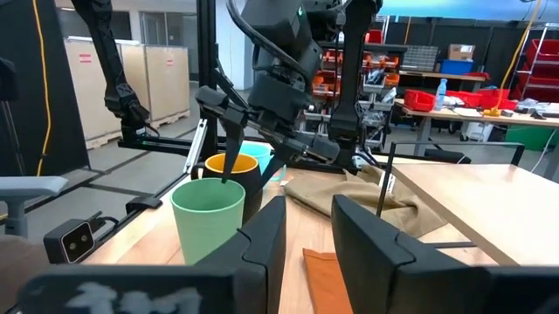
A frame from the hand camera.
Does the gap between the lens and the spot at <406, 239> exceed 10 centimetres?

No.

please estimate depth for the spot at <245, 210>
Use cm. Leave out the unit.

45.7

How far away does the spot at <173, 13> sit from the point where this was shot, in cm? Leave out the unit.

437.5

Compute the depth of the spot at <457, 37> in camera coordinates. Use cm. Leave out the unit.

377.0

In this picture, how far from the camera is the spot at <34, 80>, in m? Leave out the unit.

2.038

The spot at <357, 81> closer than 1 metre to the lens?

Yes.

